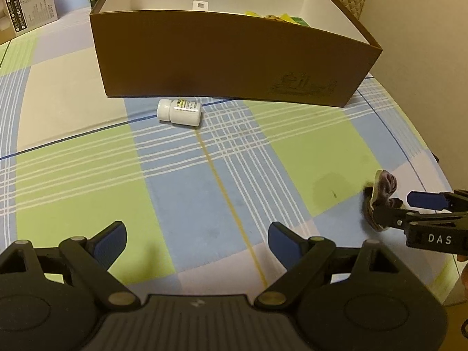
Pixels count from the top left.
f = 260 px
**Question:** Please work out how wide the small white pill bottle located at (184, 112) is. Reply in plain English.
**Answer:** 27 mm, roughly.

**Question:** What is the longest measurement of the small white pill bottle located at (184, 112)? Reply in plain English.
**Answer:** About 48 mm, I think.

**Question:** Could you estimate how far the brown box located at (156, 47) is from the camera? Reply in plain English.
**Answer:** Somewhere near 242 mm.

